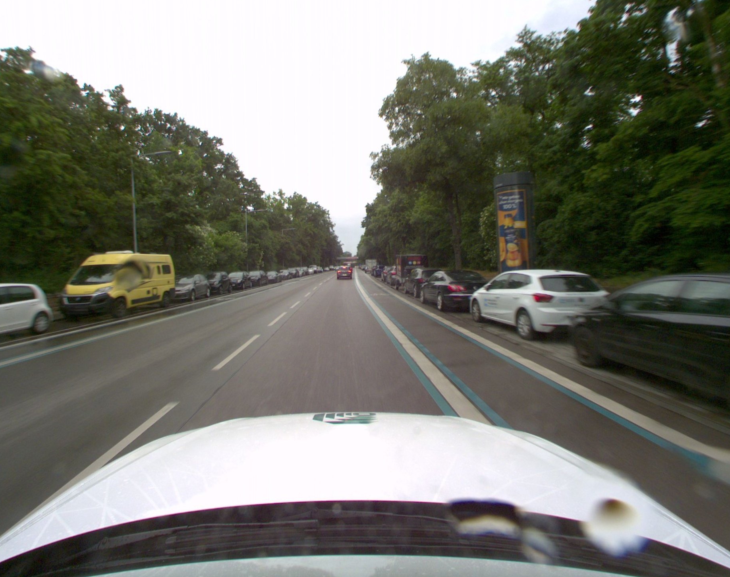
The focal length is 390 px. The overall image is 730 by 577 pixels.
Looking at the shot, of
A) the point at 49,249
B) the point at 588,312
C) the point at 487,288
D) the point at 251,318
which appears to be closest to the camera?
the point at 588,312

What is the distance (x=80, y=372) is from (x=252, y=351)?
2.69 meters

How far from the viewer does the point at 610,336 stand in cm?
556

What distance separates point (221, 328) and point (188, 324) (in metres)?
1.52

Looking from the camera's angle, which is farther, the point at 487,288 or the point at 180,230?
the point at 180,230

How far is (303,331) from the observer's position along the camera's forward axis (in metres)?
9.11

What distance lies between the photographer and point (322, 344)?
24.7 ft

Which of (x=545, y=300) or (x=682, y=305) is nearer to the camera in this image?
(x=682, y=305)

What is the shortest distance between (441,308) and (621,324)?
8291 mm

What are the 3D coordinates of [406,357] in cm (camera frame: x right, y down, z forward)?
(66, 113, 654)

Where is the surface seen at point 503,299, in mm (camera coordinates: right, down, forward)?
(3101, 230, 8999)

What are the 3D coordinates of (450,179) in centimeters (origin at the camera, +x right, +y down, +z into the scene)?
(427, -551, 1962)

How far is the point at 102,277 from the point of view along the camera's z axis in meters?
15.1

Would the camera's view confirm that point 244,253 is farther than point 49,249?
Yes

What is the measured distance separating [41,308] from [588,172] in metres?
20.9

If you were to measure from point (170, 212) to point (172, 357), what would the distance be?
21.0 metres

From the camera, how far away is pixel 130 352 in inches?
282

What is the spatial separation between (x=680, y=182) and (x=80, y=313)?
835 inches

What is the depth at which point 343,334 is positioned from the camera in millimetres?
8727

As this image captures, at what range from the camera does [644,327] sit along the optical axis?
495 cm

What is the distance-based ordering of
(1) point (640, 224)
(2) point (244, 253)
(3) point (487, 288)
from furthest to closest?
(2) point (244, 253)
(1) point (640, 224)
(3) point (487, 288)

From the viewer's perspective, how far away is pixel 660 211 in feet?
45.4

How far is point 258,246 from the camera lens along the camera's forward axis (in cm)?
4364
